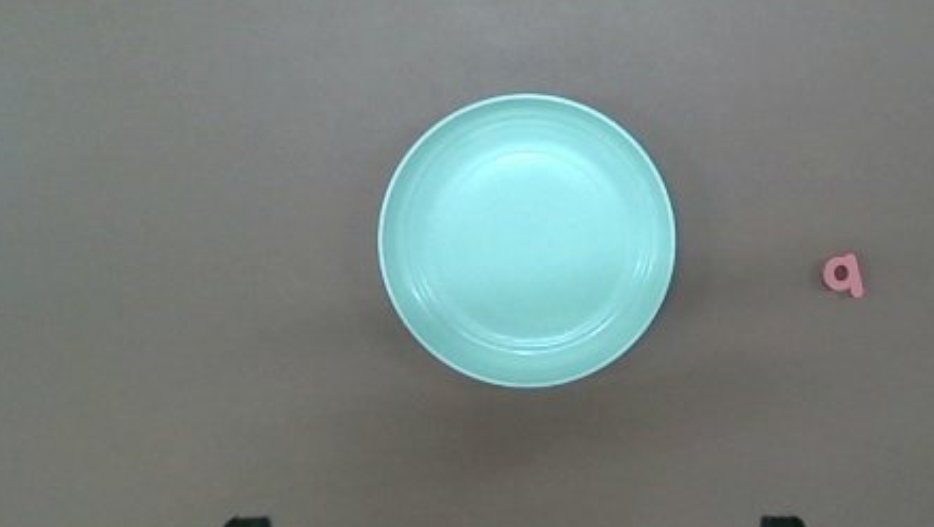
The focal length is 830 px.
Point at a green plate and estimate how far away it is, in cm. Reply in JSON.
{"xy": [529, 234], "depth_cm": 56.9}
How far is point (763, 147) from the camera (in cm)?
57.0
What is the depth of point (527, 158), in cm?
56.2
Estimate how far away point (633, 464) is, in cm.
59.6
